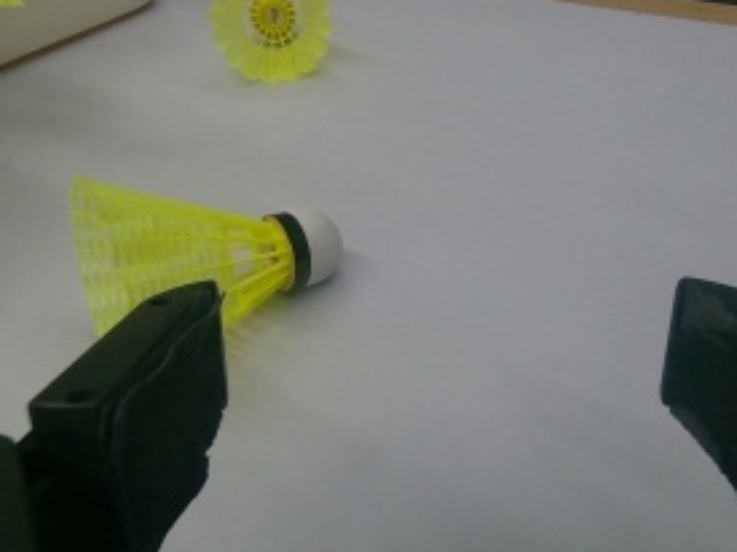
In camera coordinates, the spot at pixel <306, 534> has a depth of 14.5 cm.
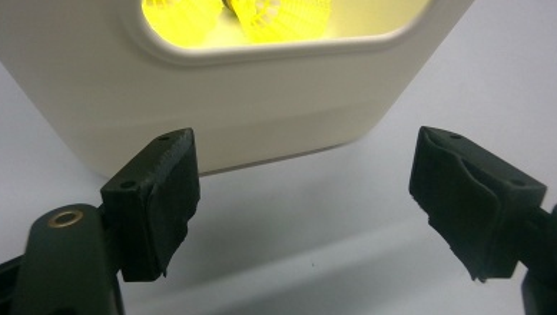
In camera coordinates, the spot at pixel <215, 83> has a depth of 11.0 cm.
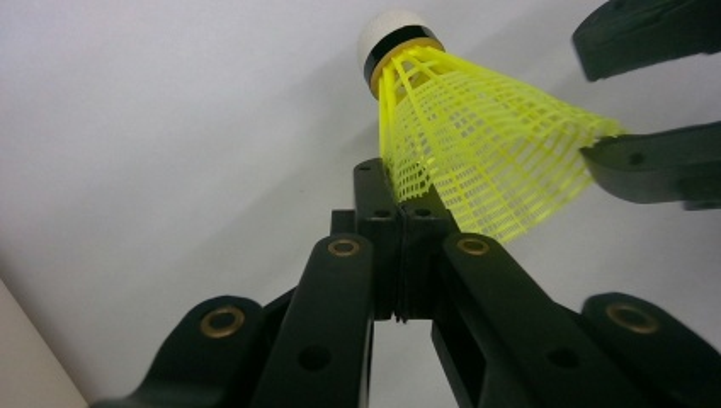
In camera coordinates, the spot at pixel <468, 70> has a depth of 9.5 cm.
